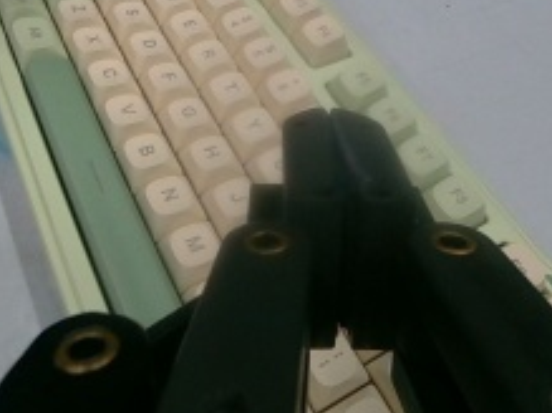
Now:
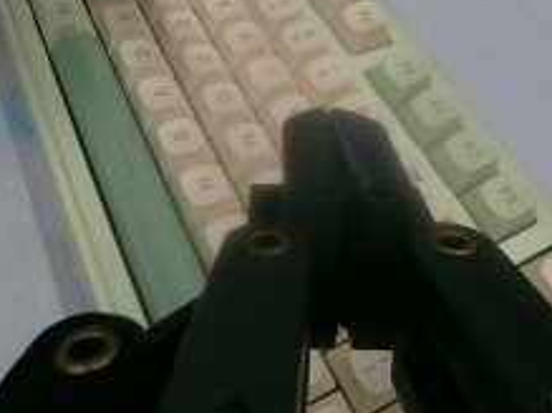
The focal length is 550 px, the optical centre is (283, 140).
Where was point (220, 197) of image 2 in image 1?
[184, 207]
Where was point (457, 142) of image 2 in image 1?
[410, 147]
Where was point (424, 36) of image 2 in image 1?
[388, 47]
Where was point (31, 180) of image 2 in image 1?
[7, 197]
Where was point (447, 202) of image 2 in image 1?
hidden
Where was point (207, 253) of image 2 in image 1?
[172, 260]
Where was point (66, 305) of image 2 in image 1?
[42, 315]
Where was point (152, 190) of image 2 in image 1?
[119, 202]
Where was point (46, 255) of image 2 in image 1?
[22, 268]
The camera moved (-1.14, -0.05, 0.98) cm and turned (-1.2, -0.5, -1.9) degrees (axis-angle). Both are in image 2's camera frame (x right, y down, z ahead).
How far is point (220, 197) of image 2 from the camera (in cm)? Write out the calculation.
In image 1: (184, 207)
Lens distortion: small
Corrected for the turn = (184, 207) rotated by (1.2, 0.5, 1.9) degrees = (187, 192)
Shift in x = 187 - 220 = -33 px
Pixels from centre = 187 - 283 = -96 px
Depth = (focal length * move right - pixels from centre * move ahead) / shift = (550 * (-1.14) - (-96) * 0.98) / (-33) = (-627 - (-94.08)) / (-33) = -532.92 / (-33) = 16.1 cm
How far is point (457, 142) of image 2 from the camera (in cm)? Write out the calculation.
In image 1: (410, 147)
Lens distortion: small
Corrected for the turn = (410, 147) rotated by (1.2, 0.5, 1.9) degrees = (415, 140)
Shift in x = 415 - 457 = -42 px
Pixels from centre = 415 - 283 = 132 px
Depth = (focal length * move right - pixels from centre * move ahead) / shift = (550 * (-1.14) - 132 * 0.98) / (-42) = (-627 - 129.36) / (-42) = -756.36 / (-42) = 18.0 cm
